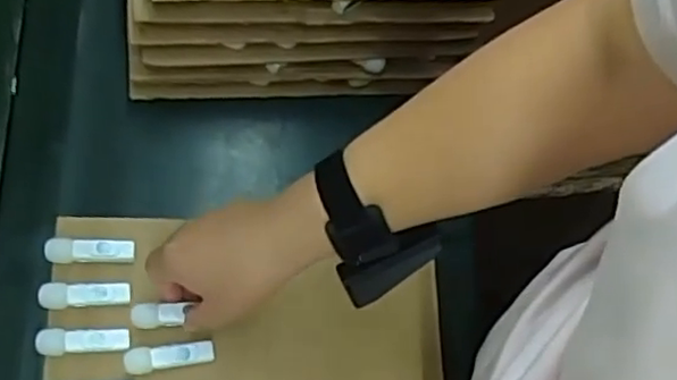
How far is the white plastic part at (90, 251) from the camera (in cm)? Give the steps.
Endpoints: (44, 250), (135, 253)
Physical size ≈ 6.9 cm
Apparent size = √((135 − 44)² + (253 − 250)²) = 91 px
Focal length ≈ 750 px
Depth = focal length × physical size / apparent size = 750 × 6.9 / 91 = 56.9 cm
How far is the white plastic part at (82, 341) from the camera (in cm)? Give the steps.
Endpoints: (35, 342), (130, 342)
Physical size ≈ 7.0 cm
Apparent size = 130 − 35 = 95 px
Depth = focal length × physical size / apparent size = 750 × 7.0 / 95 = 55.3 cm
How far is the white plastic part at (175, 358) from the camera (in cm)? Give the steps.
Endpoints: (123, 364), (214, 349)
Physical size ≈ 6.8 cm
Apparent size = √((214 − 123)² + (364 − 349)²) = 92 px
Depth = focal length × physical size / apparent size = 750 × 6.8 / 92 = 55.4 cm
